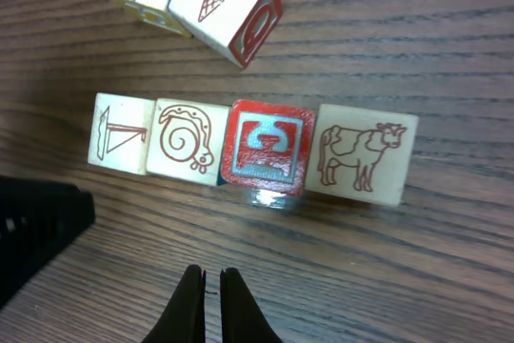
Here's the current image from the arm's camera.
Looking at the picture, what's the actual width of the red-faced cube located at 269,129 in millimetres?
29
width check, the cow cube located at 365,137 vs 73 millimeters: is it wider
no
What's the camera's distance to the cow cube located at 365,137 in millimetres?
99
